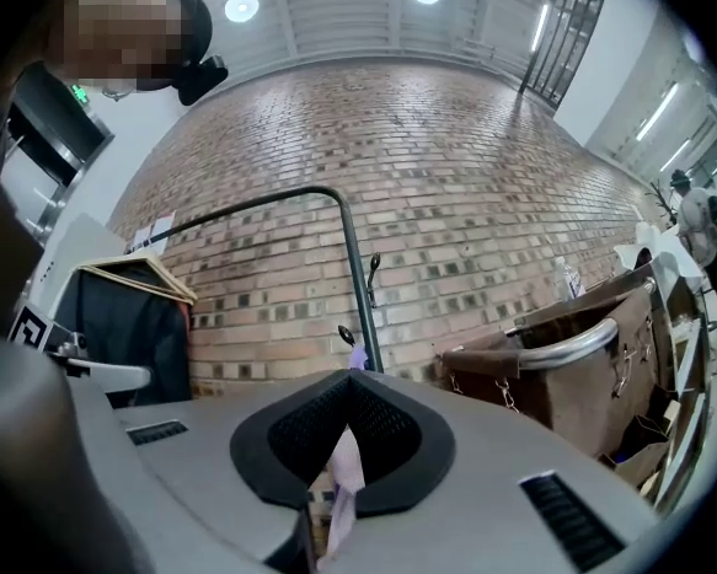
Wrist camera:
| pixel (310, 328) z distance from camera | 22 inches. |
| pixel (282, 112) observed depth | 43 inches. |
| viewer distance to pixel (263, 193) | 30 inches. |
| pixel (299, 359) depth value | 21 inches. |
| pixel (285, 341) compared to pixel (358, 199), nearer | Pixel (285, 341). |
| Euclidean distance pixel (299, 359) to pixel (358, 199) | 25 inches. |
